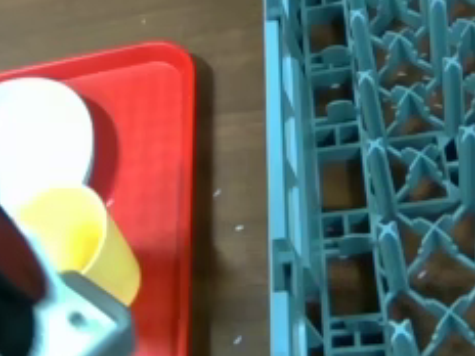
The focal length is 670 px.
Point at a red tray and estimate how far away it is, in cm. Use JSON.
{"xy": [134, 80], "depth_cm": 59.1}
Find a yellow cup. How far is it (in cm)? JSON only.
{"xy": [66, 219], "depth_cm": 42.3}
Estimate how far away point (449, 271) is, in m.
0.418
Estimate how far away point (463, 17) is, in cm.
51.8
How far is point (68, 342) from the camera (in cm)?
25.1
